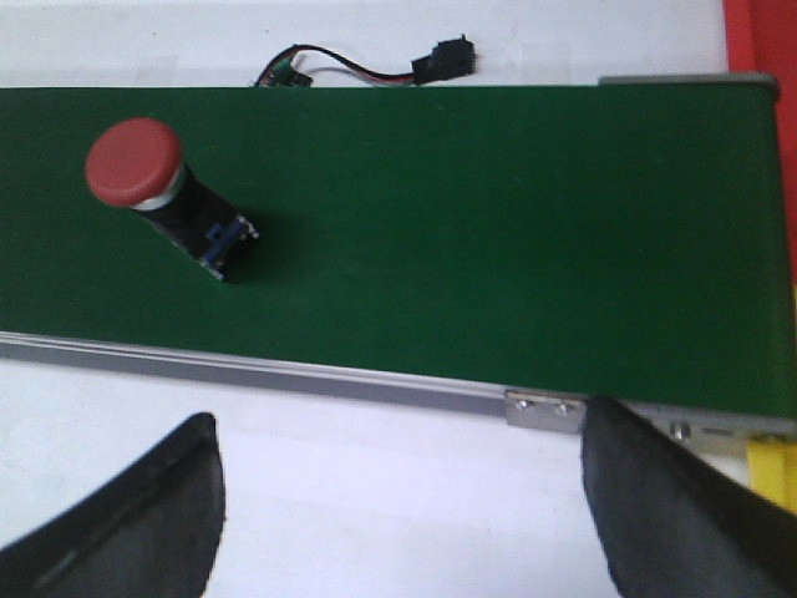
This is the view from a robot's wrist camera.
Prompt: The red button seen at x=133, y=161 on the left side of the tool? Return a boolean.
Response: True

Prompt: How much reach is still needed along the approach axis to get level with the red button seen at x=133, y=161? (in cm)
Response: 13.1 centimeters

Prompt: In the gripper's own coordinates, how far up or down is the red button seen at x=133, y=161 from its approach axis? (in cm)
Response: 3.3 centimeters up

